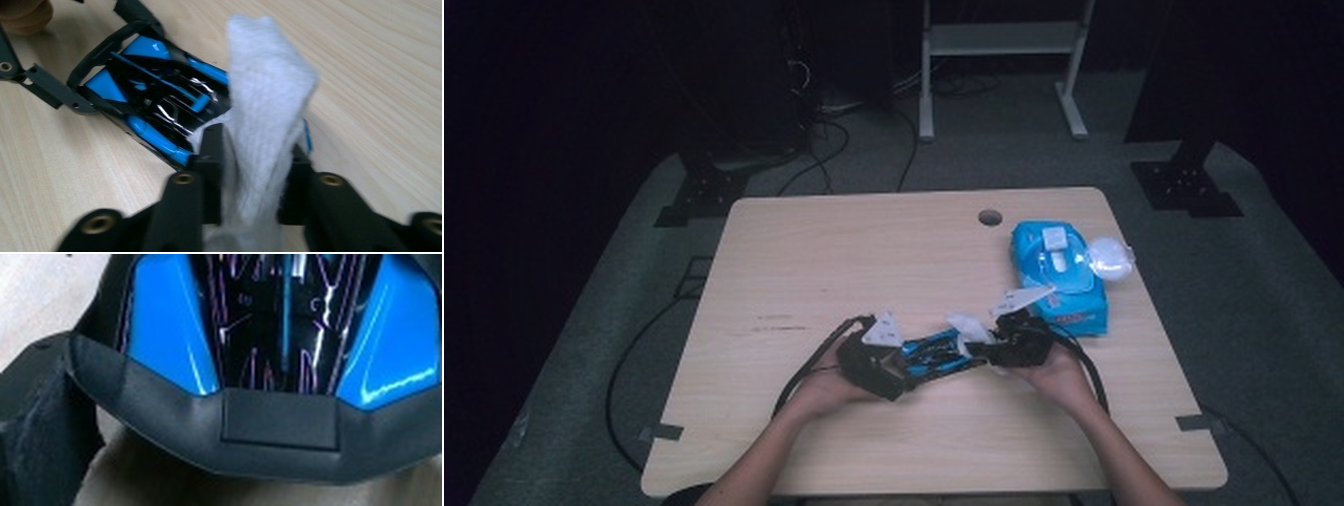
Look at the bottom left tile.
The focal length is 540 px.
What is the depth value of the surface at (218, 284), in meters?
It's about 0.081m away.

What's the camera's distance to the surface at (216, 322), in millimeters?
About 80mm.

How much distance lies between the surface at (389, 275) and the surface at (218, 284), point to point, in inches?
Around 1.1in.

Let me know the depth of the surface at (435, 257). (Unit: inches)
About 3.3in from the camera.

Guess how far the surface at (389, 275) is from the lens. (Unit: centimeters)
About 8.3cm from the camera.

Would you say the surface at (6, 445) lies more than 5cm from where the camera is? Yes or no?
Yes.

